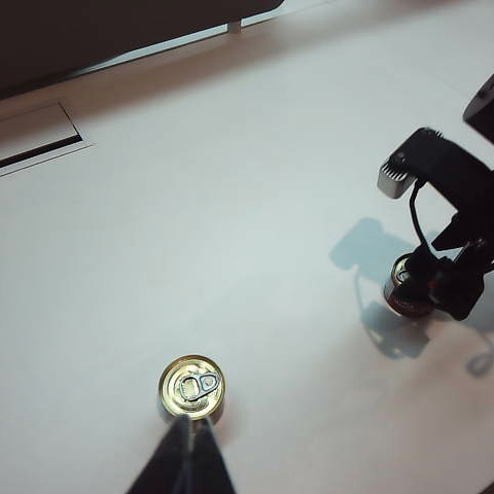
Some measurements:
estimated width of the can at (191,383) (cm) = 5
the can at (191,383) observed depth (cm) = 35
